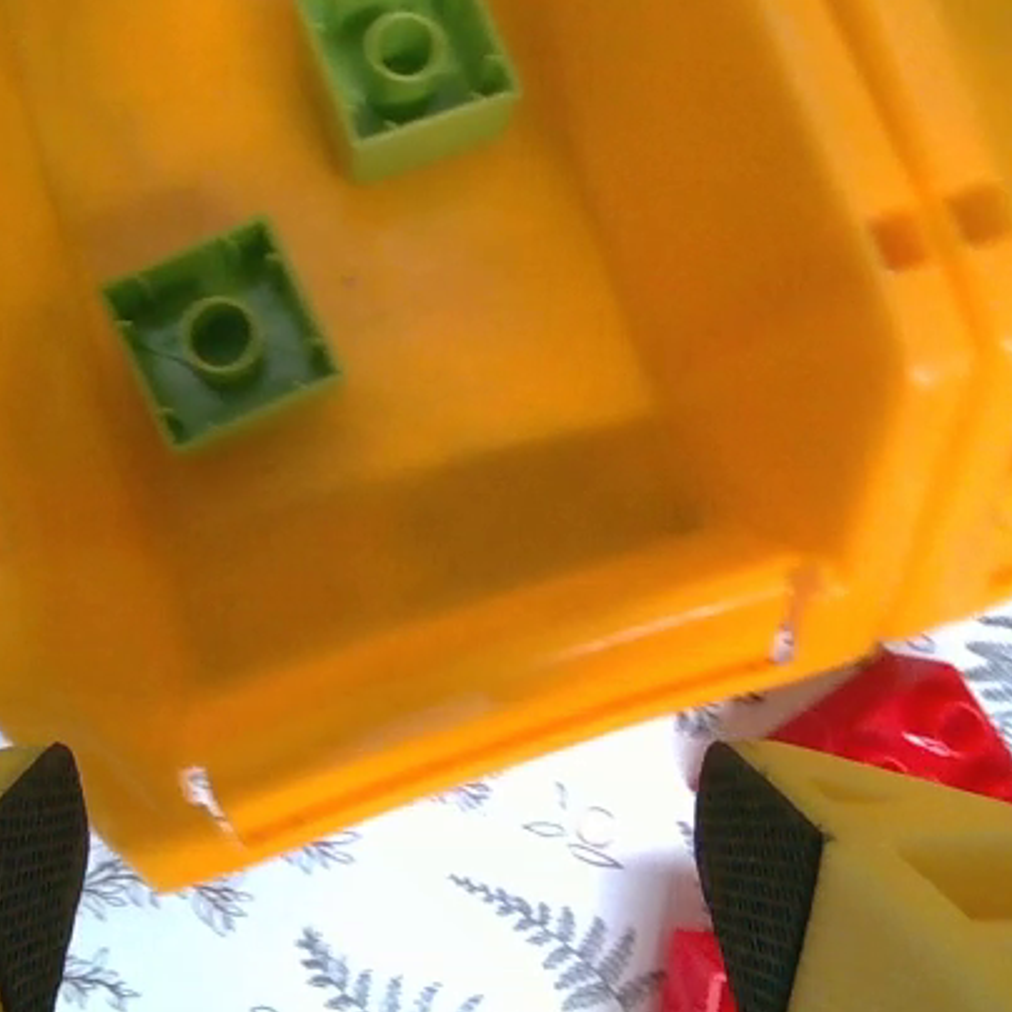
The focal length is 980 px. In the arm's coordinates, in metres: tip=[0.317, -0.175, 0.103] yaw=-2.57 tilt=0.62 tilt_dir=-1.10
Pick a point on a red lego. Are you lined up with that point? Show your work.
Red lego: pixel (905, 717)
Spot straight below the gripper: (368, 728)
Error right in the image ≈ 0.094 m
Error up in the image ≈ -0.004 m
Image right, in the arm's axes = (cos(yaw), sin(yaw)) = (cos(-2.57), sin(-2.57)) = (-0.841, -0.541)
Image up, in the arm's axes = (-sin(yaw), cos(yaw)) = (0.541, -0.841)
Move = error right × image right + error up × image up = 0.094 × (-0.841, -0.541) + (-0.004) × (0.541, -0.841) = (-0.081, -0.047) m
Target = tip + move = (0.317, -0.175) + (-0.081, -0.047) = (0.236, -0.222) m
Distance to move = √((-0.081)² + (-0.047)²) = 0.094 m
Lined up (within 0.02 m)? 0.094 ≥ 0.02, so no
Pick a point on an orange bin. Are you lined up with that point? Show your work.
Orange bin: pixel (609, 482)
Spot straight below the gripper: (368, 728)
Error right in the image ≈ 0.049 m
Error up in the image ≈ 0.039 m
Image right, in the arm's axes = (cos(yaw), sin(yaw)) = (cos(-2.57), sin(-2.57)) = (-0.841, -0.541)
Image up, in the arm's axes = (-sin(yaw), cos(yaw)) = (0.541, -0.841)
Move = error right × image right + error up × image up = 0.049 × (-0.841, -0.541) + 0.039 × (0.541, -0.841) = (-0.020, -0.059) m
Target = tip + move = (0.317, -0.175) + (-0.020, -0.059) = (0.297, -0.234) m
Distance to move = √((-0.020)² + (-0.059)²) = 0.062 m
Lined up (within 0.02 m)? 0.062 ≥ 0.02, so no
